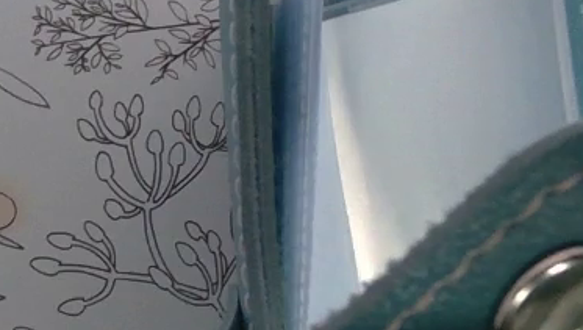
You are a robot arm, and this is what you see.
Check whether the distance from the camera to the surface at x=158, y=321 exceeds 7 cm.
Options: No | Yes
Yes
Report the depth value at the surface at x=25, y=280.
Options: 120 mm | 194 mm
120 mm
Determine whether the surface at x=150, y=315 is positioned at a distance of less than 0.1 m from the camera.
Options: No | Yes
No
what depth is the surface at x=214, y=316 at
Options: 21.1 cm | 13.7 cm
13.7 cm
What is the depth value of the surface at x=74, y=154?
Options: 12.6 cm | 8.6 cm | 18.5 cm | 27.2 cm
12.6 cm
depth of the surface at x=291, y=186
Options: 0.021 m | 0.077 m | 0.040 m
0.077 m
